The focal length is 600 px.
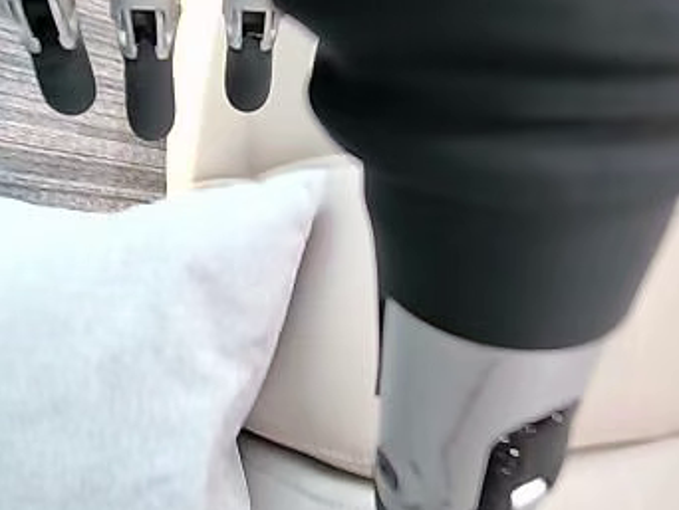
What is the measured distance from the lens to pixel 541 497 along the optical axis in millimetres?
97

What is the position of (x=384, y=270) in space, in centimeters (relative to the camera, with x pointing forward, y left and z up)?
(7.4, -0.5, -0.2)

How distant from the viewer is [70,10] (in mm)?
135

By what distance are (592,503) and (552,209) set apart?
473 mm

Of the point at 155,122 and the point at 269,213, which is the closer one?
the point at 155,122

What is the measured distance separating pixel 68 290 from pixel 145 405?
8.8 cm

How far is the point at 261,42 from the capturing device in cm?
15.3

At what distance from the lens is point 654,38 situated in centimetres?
6.0

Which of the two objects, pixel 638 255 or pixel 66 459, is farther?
pixel 66 459

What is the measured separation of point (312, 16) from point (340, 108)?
0.010m

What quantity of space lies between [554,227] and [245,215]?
0.972ft

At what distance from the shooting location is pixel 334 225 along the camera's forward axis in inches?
15.64

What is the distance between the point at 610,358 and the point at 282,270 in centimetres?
27.0

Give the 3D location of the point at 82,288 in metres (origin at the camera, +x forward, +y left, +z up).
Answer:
(0.344, 0.156, -0.020)

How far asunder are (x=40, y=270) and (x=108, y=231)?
0.051m

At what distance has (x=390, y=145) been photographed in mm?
64

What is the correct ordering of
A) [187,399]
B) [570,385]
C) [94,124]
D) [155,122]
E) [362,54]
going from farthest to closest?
[94,124] > [187,399] > [155,122] > [570,385] > [362,54]

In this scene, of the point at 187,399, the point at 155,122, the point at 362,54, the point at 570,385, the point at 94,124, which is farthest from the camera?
the point at 94,124

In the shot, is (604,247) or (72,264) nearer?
(604,247)

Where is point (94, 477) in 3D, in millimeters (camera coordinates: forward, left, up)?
(323, 137, -123)

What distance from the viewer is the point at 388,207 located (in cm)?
6.9

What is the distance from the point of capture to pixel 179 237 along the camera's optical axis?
1.132 feet

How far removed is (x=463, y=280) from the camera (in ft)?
0.224
